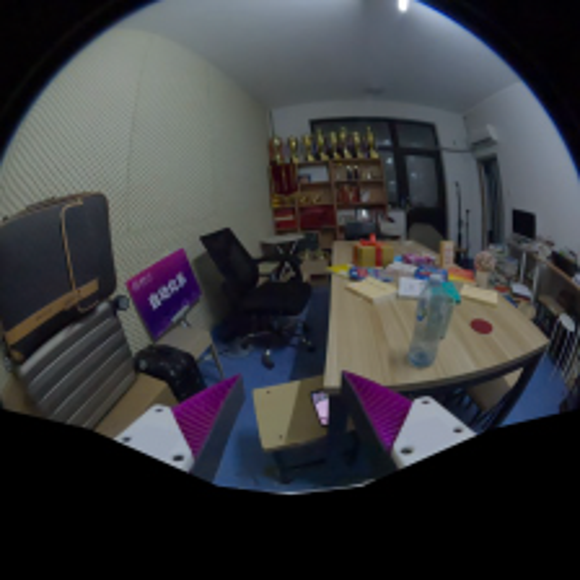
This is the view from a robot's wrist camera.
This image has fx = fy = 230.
Please verify whether the lens is less than 16 in from the small light-brown wooden stool-like block seen at (x=291, y=428).
(A) Yes
(B) No

(B) No

Checking: how far is the surface at (x=244, y=115) from my camera right now?
(A) 58 in
(B) 138 in
(C) 89 in

(C) 89 in

Kindly provide the distance between the small light-brown wooden stool-like block seen at (x=291, y=428) and the surface at (x=309, y=472).
(A) 32 in
(B) 19 in

(B) 19 in

distance from camera to the long light wooden tabletop seen at (x=376, y=332)?
(A) 24 in
(B) 15 in

(A) 24 in

Does the blue cap seen at (x=436, y=278) fall at a range of less than 10 in from the camera?
(A) Yes
(B) No

(B) No

